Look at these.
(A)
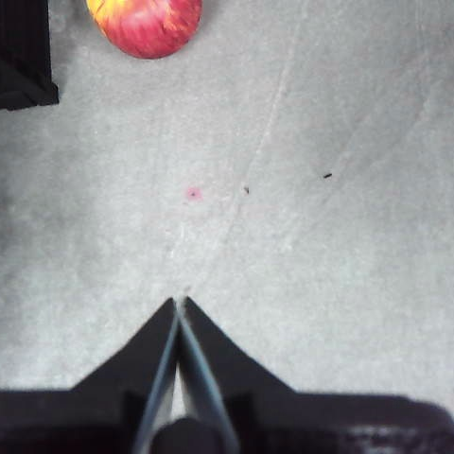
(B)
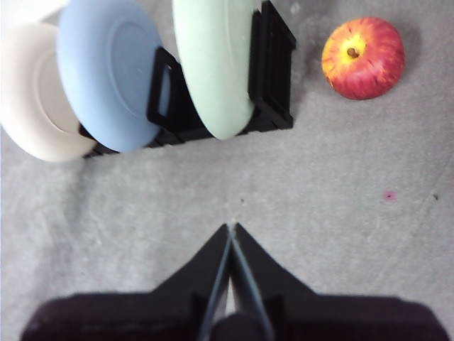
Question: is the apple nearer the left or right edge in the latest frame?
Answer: right

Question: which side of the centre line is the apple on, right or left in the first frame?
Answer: left

